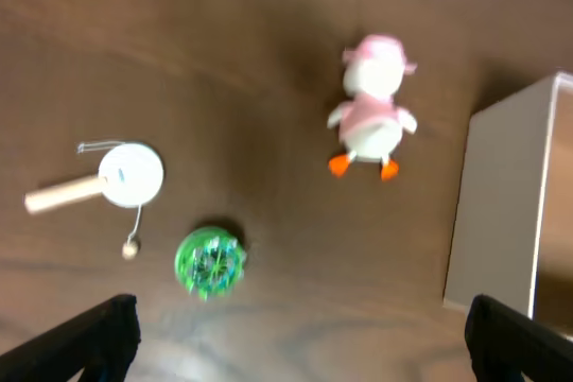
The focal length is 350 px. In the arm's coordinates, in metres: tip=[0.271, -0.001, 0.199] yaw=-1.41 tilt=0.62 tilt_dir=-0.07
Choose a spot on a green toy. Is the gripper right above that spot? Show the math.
Green toy: pixel (211, 254)
Spot straight below the gripper: (257, 264)
Gap right in the image ≈ -0.036 m
Gap up in the image ≈ 0.010 m
Image right, in the arm's axes = (cos(yaw), sin(yaw)) = (cos(-1.41), sin(-1.41)) = (0.160, -0.987)
Image up, in the arm's axes = (-sin(yaw), cos(yaw)) = (0.987, 0.160)
Move = gap right × image right + gap up × image up = -0.036 × (0.160, -0.987) + 0.010 × (0.987, 0.160) = (0.004, 0.037) m
New position = tip + move = (0.271, -0.001) + (0.004, 0.037) = (0.275, 0.036) m
Distance to move = √(0.004² + 0.037²) = 0.037 m
Lined up (within 0.02 m)? 0.037 ≥ 0.02, so no
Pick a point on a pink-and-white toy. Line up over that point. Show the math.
Pink-and-white toy: pixel (369, 117)
Spot straight below the gripper: (257, 264)
Gap right in the image ≈ 0.086 m
Gap up in the image ≈ 0.123 m
Image right, in the arm's axes = (cos(yaw), sin(yaw)) = (cos(-1.41), sin(-1.41)) = (0.160, -0.987)
Image up, in the arm's axes = (-sin(yaw), cos(yaw)) = (0.987, 0.160)
Move = gap right × image right + gap up × image up = 0.086 × (0.160, -0.987) + 0.123 × (0.987, 0.160) = (0.135, -0.065) m
New position = tip + move = (0.271, -0.001) + (0.135, -0.065) = (0.406, -0.066) m
Distance to move = √(0.135² + (-0.065)²) = 0.150 m
Lined up before moving (within 0.02 m)? 0.150 ≥ 0.02, so no
